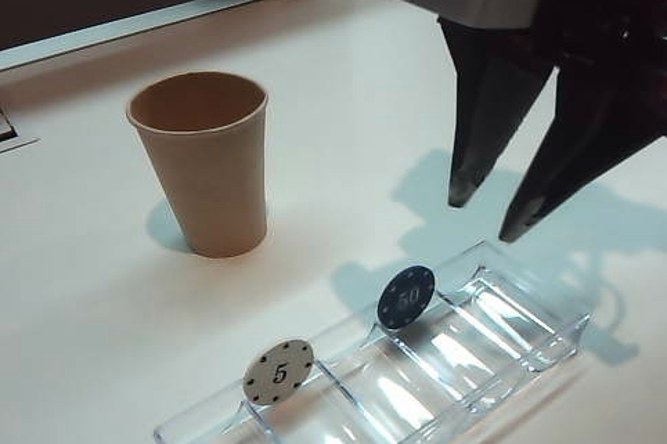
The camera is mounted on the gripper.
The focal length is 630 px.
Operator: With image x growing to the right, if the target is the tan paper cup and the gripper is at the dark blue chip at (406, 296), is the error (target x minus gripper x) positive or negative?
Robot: negative
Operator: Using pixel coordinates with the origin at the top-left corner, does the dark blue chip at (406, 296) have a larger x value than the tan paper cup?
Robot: yes
